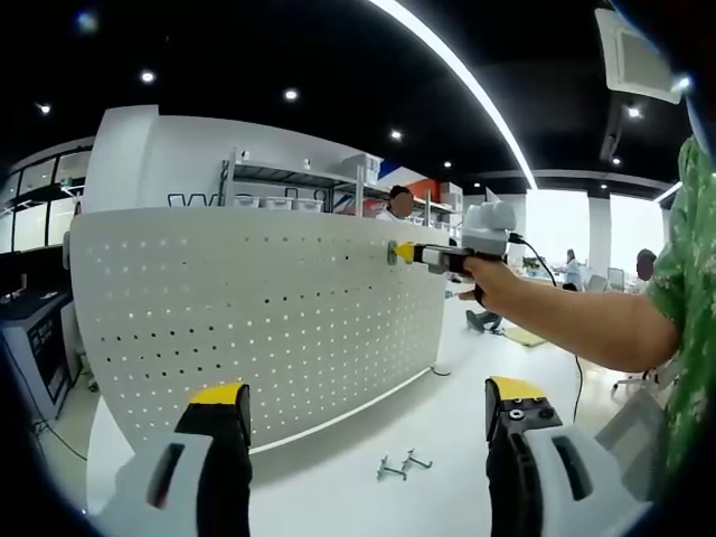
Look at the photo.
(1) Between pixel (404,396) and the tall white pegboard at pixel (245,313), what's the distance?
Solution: 38.8 cm
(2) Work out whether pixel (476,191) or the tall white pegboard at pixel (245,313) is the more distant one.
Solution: pixel (476,191)
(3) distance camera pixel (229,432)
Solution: 6.1 cm
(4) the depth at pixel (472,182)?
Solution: 486.5 cm
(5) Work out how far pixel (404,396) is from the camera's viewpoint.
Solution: 47.4 cm
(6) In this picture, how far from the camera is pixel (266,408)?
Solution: 29.1 cm
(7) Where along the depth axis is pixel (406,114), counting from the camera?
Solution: 272.1 cm
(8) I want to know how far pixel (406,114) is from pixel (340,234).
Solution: 327.7 cm
